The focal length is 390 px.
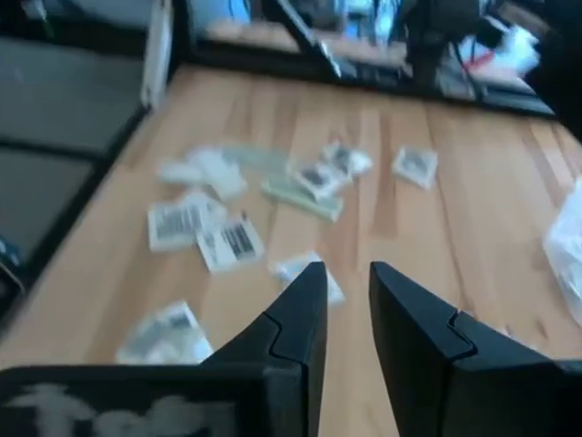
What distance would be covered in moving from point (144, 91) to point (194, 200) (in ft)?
0.69

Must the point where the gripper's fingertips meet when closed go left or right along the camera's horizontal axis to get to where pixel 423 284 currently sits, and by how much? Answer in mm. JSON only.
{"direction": "right", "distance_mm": 108}

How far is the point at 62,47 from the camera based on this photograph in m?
0.60

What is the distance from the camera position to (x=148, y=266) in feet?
1.19

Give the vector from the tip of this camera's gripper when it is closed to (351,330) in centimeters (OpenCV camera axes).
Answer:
(3.3, 7.7, 22.5)

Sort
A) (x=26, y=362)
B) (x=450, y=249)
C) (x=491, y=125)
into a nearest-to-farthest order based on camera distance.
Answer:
(x=26, y=362) → (x=450, y=249) → (x=491, y=125)

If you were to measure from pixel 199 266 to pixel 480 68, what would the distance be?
0.59 meters

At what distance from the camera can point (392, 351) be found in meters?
0.09

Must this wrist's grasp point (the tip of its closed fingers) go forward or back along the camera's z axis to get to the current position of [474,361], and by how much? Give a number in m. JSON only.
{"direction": "back", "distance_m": 0.051}

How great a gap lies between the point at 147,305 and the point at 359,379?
0.602 feet

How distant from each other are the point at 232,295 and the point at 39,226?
0.645ft

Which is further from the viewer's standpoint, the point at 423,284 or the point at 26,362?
the point at 423,284

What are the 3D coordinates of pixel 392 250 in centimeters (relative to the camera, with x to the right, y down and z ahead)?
(10.3, 3.2, 39.4)

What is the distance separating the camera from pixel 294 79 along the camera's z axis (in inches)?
23.60

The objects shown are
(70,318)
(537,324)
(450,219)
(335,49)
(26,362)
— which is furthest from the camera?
(335,49)

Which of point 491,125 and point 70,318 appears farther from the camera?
point 491,125

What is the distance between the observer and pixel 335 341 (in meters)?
0.33

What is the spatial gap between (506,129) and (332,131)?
0.27 meters

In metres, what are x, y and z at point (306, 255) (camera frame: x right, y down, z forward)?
(0.015, 0.036, 0.383)

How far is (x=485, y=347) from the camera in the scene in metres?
0.06

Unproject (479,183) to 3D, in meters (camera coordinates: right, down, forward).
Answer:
(0.234, -0.043, 0.473)

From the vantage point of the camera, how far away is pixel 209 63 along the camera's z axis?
1.962ft

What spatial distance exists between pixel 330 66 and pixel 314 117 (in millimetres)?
99

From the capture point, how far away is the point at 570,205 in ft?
1.21

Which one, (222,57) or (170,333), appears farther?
(222,57)

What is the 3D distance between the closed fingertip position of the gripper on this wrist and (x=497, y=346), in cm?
5.0

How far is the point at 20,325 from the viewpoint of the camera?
0.32 m
